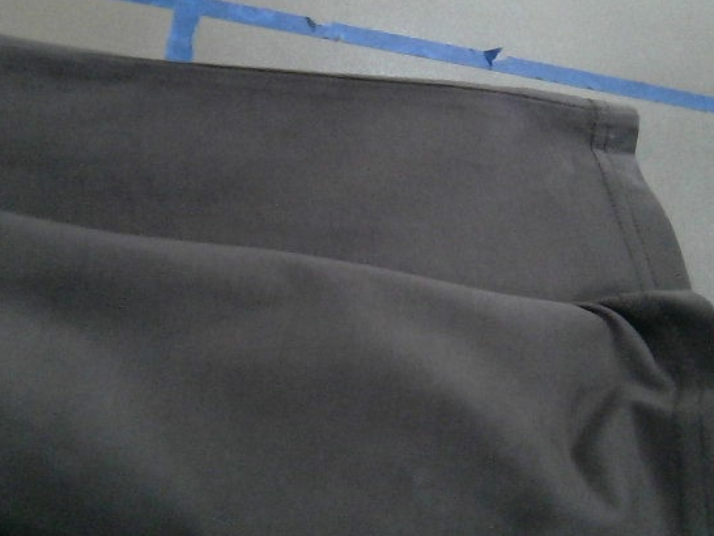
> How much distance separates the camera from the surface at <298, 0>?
250 mm
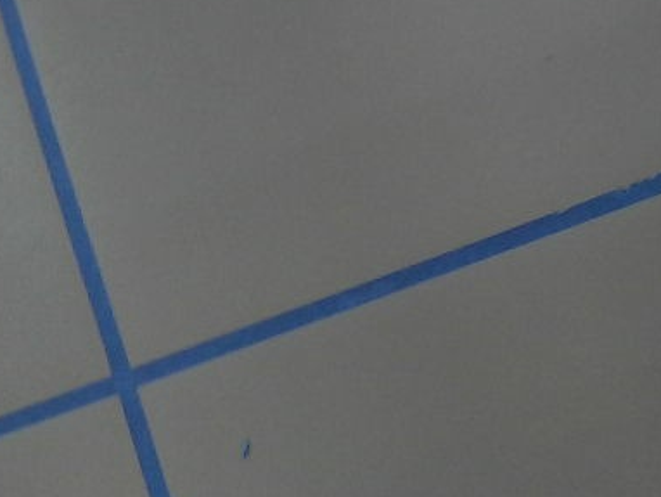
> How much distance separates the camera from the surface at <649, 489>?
360 mm
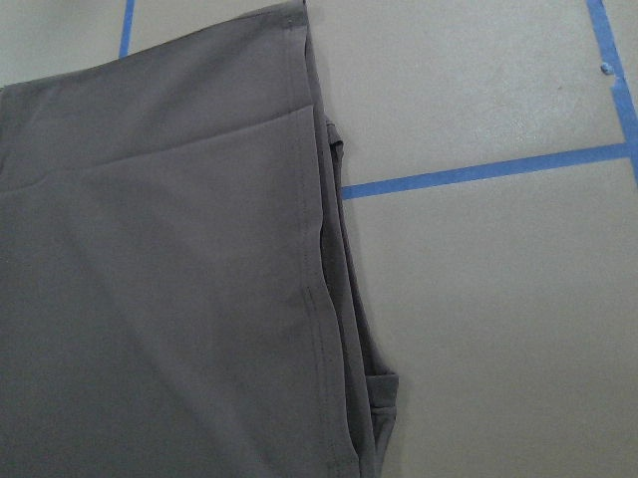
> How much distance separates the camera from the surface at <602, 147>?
285 mm
